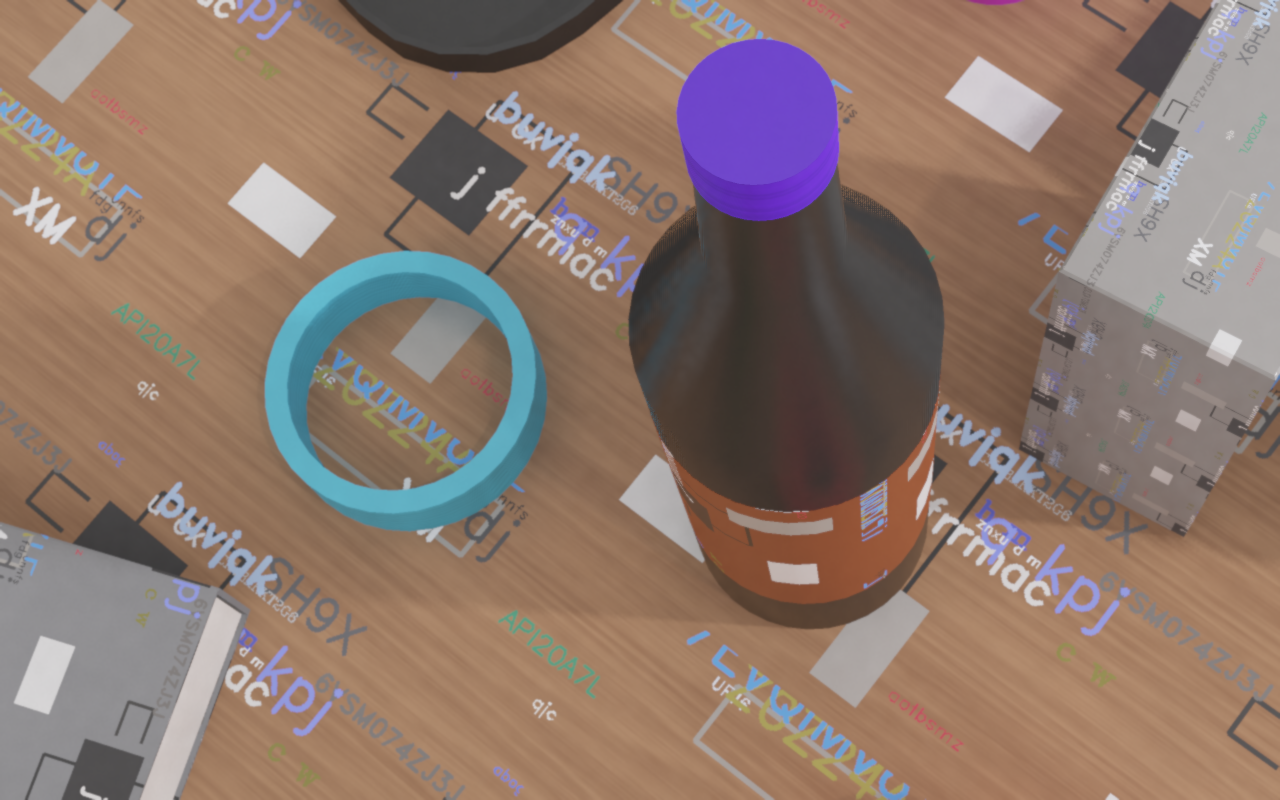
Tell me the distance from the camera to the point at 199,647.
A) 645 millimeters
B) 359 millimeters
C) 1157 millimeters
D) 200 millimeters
A
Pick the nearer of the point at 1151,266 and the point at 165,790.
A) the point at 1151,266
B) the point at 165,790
A
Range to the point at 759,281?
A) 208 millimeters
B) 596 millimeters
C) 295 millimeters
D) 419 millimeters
D
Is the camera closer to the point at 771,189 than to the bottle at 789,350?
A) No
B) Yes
B
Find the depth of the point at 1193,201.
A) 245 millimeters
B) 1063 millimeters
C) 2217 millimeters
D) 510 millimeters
D
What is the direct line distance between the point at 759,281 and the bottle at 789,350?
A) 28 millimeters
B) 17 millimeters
A
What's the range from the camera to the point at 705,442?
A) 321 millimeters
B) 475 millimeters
B
